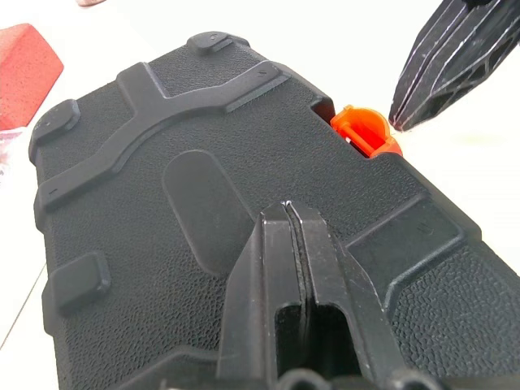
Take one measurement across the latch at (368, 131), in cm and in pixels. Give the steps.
Actual size: about 2.8 cm
Edges: (342, 109), (394, 153)
Apparent size = sqrt((394 - 342)^2 + (153 - 109)^2) = 68 px
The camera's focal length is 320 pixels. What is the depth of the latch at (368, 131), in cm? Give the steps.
Depth = focal length * actual size / apparent size = 320 * 2.8 / 68 = 13.2 cm
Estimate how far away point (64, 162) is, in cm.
16.1
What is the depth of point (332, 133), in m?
0.132
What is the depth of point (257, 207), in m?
0.117
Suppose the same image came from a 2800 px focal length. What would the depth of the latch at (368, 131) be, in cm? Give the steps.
Depth = focal length * actual size / apparent size = 2800 * 2.8 / 68 = 115.3 cm
